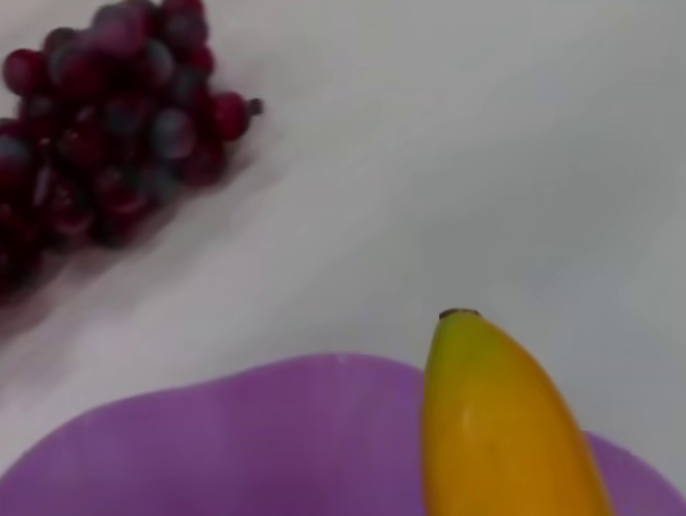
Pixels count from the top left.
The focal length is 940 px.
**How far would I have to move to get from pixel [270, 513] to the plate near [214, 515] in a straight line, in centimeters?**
1.5

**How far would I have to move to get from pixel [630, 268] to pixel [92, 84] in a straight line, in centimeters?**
18.2

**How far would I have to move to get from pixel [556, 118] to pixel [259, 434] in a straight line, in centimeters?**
16.6

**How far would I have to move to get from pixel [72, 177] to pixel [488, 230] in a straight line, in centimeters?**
13.7

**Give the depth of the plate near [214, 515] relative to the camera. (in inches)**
9.7

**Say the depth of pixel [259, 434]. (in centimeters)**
24.8

